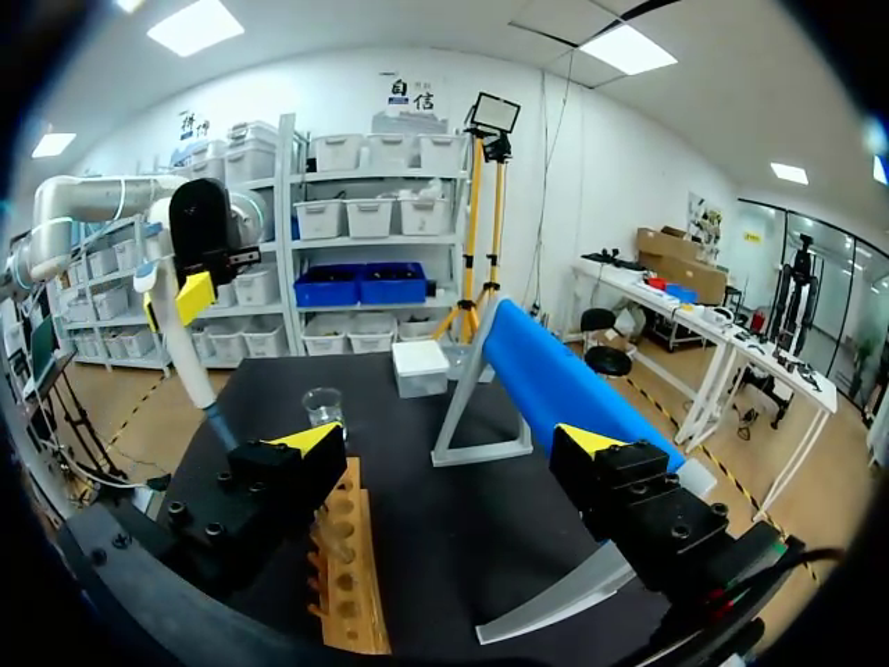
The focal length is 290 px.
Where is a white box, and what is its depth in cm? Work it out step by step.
Pixel: (421, 361)
Opposite edges: (395, 371), (448, 364)
Apparent size = sqrt((448 - 395)^2 + (371 - 364)^2) = 53 px
Real size ≈ 10.6 cm
Depth = focal length * real size / apparent size = 290 * 10.6 / 53 = 58.0 cm
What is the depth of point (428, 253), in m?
2.344
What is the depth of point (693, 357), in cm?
232.5
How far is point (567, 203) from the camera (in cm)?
243.5
